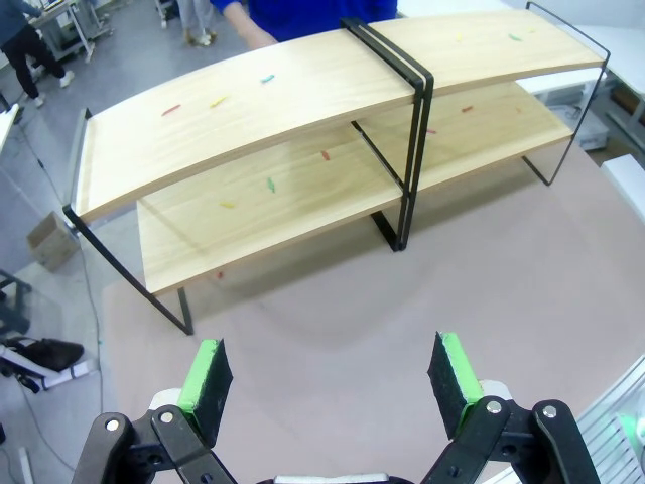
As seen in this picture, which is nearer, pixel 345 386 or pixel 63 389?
pixel 345 386

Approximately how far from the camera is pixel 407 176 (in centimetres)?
49.6

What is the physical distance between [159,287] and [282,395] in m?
0.254

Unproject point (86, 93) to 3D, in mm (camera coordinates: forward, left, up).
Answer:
(2775, 2263, 1476)

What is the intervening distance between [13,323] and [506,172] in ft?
7.036

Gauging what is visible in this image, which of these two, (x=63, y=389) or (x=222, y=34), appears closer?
(x=63, y=389)

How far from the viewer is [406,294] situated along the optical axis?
0.621m

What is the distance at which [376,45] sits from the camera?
412 mm

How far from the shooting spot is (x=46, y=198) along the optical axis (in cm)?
206.4

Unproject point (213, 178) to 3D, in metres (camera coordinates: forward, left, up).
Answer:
(0.587, 0.183, 0.114)

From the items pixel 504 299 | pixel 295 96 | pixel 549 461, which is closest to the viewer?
pixel 549 461

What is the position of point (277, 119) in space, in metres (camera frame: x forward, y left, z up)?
(0.367, 0.047, 0.134)

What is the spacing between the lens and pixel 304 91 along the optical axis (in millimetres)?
391

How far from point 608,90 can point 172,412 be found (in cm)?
341.1

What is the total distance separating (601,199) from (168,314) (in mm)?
943

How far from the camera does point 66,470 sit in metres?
1.162

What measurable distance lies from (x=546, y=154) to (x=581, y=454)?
0.895 meters

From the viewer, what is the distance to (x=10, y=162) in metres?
2.431

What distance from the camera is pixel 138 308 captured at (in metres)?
0.646

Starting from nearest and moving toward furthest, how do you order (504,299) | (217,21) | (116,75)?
(504,299) → (116,75) → (217,21)

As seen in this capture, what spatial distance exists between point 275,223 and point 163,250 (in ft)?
0.576

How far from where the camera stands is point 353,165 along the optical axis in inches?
22.60

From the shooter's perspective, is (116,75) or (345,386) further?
(116,75)
